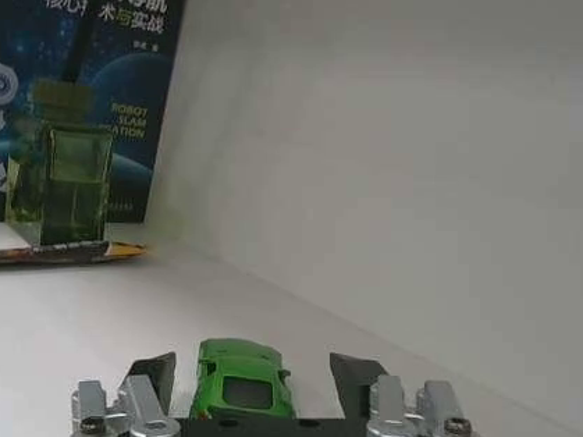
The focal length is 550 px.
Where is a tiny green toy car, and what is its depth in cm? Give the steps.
Position in the image: (242, 375)
Edge pixels: (199, 377), (285, 377)
Apparent span = 285 - 199 = 86 px
Actual span ≈ 3.4 cm
Distance from the camera = focal length × actual span / apparent span = 550 × 3.4 / 86 = 21.7 cm
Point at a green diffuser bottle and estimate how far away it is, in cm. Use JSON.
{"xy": [60, 155], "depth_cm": 36.2}
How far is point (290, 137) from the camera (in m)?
0.37
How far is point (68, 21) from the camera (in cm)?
41.4
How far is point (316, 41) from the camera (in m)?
0.35
